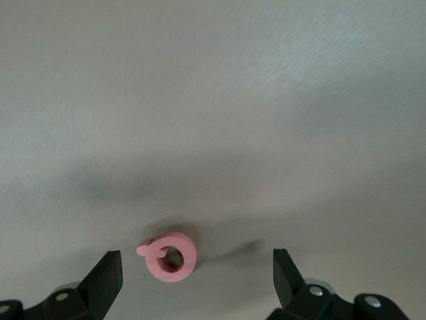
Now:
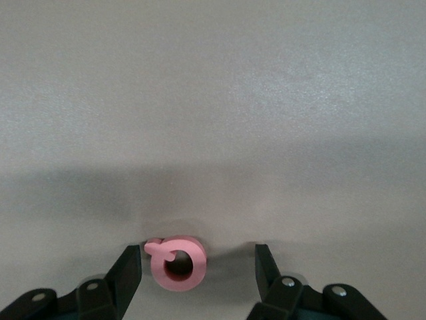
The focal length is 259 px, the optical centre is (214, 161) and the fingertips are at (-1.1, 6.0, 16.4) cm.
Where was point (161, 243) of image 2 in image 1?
[150, 243]
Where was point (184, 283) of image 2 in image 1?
[177, 273]
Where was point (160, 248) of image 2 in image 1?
[149, 248]
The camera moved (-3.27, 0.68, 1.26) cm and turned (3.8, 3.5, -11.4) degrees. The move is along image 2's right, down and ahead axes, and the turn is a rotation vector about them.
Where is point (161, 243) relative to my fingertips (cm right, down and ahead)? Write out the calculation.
Same point in image 1: (150, 243)
Lens distortion: small
Corrected for the turn = (150, 243) rotated by (-3.8, -3.5, 11.4) degrees = (114, 247)
Shift in x = 114 - 161 = -47 px
Pixels from centre = 114 - 214 = -100 px
Depth = (focal length * move right - pixels from centre * move ahead) / shift = (259 * (-3.27) - (-100) * 1.26) / (-47) = (-846.93 - (-126)) / (-47) = -720.93 / (-47) = 15.3 cm
Right of the camera = (x - centre x) * depth / focal length = (161 - 214) * 15.3 / 259 = -3.1 cm
Down from the camera = (y - centre y) * depth / focal length = (243 - 161) * 15.3 / 259 = 4.8 cm
From the fingertips = (right, down, depth) - fingertips = (-3.1, 4.8, 15.3) - (-1.1, 6.0, 16.4) = (-2.0, -1.2, -1.1) cm
Would closing now pinch that exact spot? maybe
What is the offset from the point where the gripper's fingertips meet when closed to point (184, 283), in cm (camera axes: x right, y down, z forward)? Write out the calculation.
Same point in image 1: (177, 273)
Lens distortion: small
Corrected for the turn = (177, 273) rotated by (-3.8, -3.5, 11.4) degrees = (135, 284)
Shift in x = 135 - 184 = -49 px
Pixels from centre = 135 - 214 = -79 px
Depth = (focal length * move right - pixels from centre * move ahead) / shift = (259 * (-3.27) - (-79) * 1.26) / (-49) = (-846.93 - (-99.54)) / (-49) = -747.39 / (-49) = 15.3 cm
Right of the camera = (x - centre x) * depth / focal length = (184 - 214) * 15.3 / 259 = -1.8 cm
Down from the camera = (y - centre y) * depth / focal length = (283 - 161) * 15.3 / 259 = 7.2 cm
From the fingertips = (right, down, depth) - fingertips = (-1.8, 7.2, 15.3) - (-1.1, 6.0, 16.4) = (-0.7, 1.2, -1.1) cm
Would closing now pinch that exact spot? maybe
